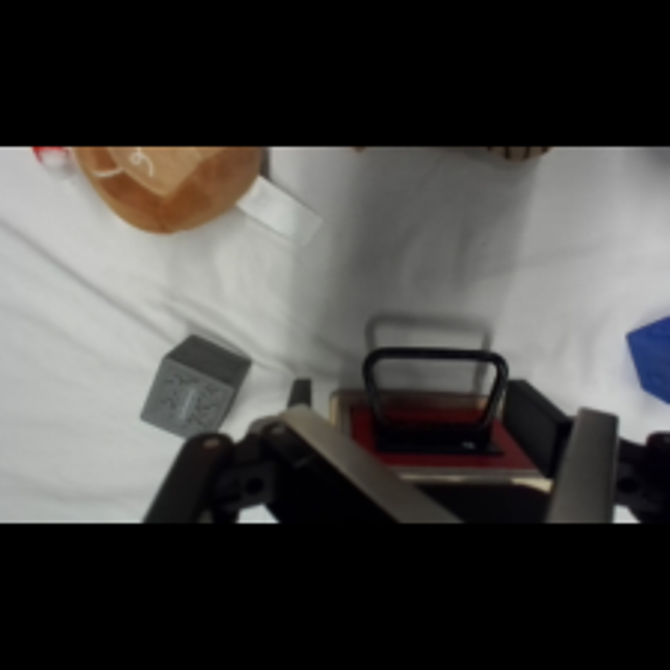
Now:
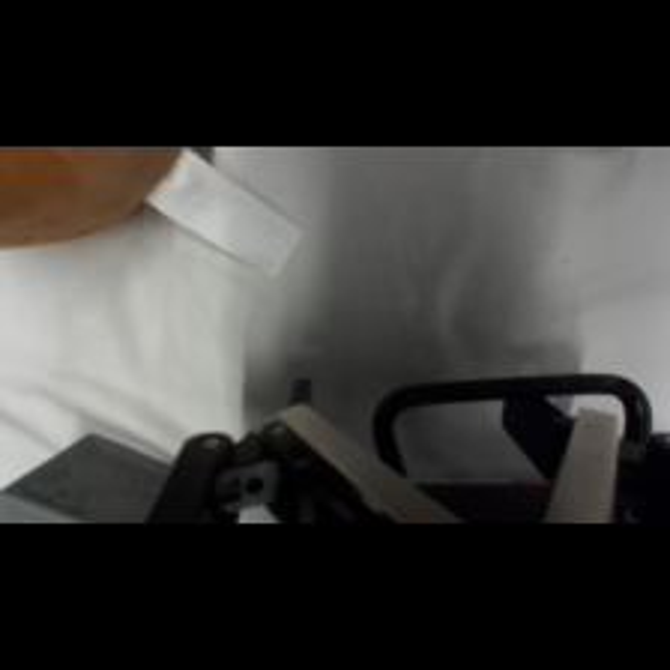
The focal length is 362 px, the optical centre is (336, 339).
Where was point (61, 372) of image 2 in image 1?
[177, 297]
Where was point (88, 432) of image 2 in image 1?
[191, 333]
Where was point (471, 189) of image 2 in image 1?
[428, 198]
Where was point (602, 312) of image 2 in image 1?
[505, 279]
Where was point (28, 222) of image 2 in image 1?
[187, 222]
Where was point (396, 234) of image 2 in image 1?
[379, 224]
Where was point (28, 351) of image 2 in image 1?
[158, 284]
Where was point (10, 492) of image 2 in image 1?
[168, 357]
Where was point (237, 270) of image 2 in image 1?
[282, 242]
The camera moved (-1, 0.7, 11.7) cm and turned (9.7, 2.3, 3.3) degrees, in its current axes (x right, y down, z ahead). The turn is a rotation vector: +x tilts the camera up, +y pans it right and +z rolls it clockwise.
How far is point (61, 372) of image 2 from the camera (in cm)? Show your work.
Match in image 1: (177, 297)
Lens distortion: small
With the camera's turn undone = (177, 297) rotated by (-9.7, -2.3, -3.3) degrees = (159, 368)
Parallax in x = 159 - 61 = 98 px
Pixels from centre = 159 - 336 = -177 px
Depth = (focal length * move right - pixels from centre * move ahead) / parallax = (362 * (-1) - (-177) * 11.7) / 98 = (-362 - (-2070.9)) / 98 = 1708.9 / 98 = 17.4 cm
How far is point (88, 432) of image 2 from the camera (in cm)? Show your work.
Match in image 1: (191, 333)
Lens distortion: small
With the camera's turn undone = (191, 333) rotated by (-9.7, -2.3, -3.3) degrees = (173, 404)
Parallax in x = 173 - 88 = 85 px
Pixels from centre = 173 - 336 = -163 px
Depth = (focal length * move right - pixels from centre * move ahead) / parallax = (362 * (-1) - (-163) * 11.7) / 85 = (-362 - (-1907.1)) / 85 = 1545.1 / 85 = 18.2 cm
